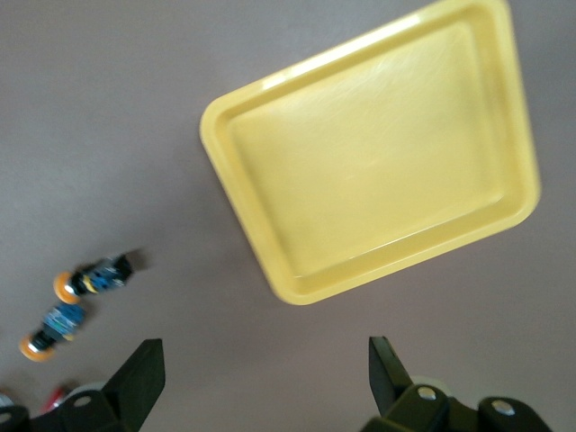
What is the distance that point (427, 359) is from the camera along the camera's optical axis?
503mm

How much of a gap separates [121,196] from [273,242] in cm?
19.1

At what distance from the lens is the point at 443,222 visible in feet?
1.44

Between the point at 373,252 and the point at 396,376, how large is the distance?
0.34 meters

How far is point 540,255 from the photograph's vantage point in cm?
45.6

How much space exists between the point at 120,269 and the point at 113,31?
265 mm

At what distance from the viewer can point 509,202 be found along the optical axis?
421 millimetres

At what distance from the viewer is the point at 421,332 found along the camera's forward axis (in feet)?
1.60

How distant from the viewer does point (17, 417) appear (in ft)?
0.31

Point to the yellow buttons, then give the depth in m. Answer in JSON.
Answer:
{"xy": [91, 279], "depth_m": 0.414}

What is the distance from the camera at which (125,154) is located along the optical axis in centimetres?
40.0

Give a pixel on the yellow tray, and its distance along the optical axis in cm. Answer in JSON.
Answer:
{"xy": [378, 162], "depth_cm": 41.2}

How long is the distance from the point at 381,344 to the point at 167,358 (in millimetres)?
436

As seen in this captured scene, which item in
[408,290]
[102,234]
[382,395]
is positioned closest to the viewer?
[382,395]

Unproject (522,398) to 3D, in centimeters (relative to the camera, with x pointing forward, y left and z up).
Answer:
(53.0, -35.7, -27.8)

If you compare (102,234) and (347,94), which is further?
(102,234)

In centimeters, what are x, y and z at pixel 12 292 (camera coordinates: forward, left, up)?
(45.4, 36.6, -9.9)

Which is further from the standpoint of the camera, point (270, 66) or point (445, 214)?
point (445, 214)

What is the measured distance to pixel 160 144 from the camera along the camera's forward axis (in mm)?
397
